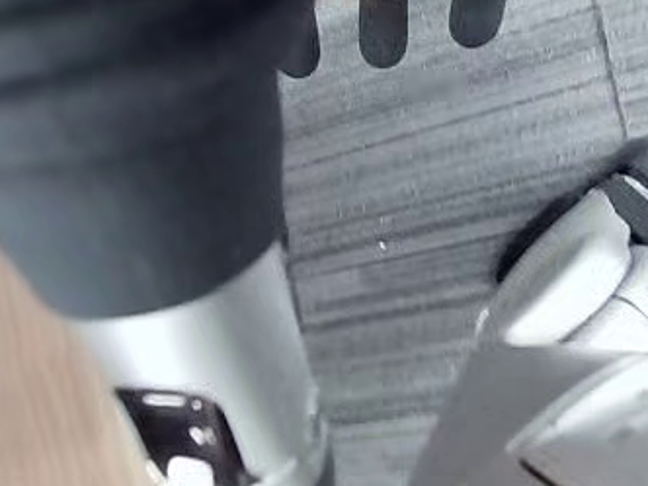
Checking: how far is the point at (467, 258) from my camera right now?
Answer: 0.576 m, roughly.
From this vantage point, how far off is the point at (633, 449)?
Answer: The depth is 0.157 m.
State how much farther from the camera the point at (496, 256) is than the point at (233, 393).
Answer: Around 0.456 m, I think.
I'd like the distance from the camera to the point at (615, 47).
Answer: It's roughly 0.509 m from the lens.
